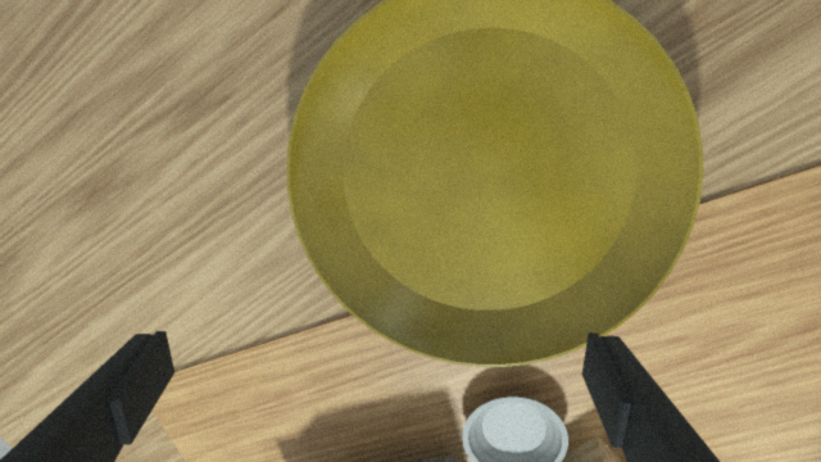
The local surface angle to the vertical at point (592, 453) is 0 degrees.
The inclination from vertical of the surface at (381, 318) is 45 degrees.
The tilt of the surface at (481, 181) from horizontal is 0 degrees.
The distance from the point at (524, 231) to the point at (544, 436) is 12 centimetres.
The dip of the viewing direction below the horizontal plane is 68 degrees.
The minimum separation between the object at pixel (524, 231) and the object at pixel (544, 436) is 3 centimetres.
